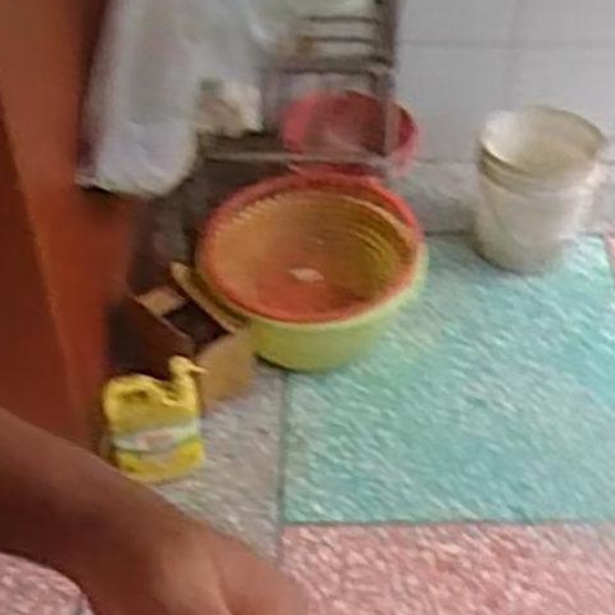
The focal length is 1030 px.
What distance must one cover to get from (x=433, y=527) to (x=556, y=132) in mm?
918

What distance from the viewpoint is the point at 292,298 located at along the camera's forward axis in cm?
202.0

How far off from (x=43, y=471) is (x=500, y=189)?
5.683ft

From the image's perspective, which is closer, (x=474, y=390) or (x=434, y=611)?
(x=434, y=611)

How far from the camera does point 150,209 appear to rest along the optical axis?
7.006 ft

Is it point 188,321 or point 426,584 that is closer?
point 426,584

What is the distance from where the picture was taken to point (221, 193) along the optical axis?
2063 mm

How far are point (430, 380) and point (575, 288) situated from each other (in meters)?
0.419

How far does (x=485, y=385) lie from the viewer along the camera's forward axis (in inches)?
76.28

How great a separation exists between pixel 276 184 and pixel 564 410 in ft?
2.328

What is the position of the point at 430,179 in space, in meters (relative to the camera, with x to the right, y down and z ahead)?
(0.283, -0.292, 2.372)

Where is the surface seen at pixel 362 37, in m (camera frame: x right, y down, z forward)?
(0.105, -0.505, 1.979)

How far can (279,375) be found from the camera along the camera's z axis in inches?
77.20

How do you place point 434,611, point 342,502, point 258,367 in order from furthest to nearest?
point 258,367, point 342,502, point 434,611

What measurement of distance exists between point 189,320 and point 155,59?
47.4 cm

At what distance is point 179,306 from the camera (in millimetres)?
1928

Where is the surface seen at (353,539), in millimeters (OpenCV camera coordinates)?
(77, 386, 1679)

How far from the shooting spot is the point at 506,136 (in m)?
2.207

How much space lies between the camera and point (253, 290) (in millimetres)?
2051

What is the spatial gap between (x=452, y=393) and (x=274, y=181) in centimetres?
54.4

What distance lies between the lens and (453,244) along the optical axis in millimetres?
2208

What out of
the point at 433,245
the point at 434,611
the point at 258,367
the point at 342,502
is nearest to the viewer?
the point at 434,611

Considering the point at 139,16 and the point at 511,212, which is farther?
the point at 511,212
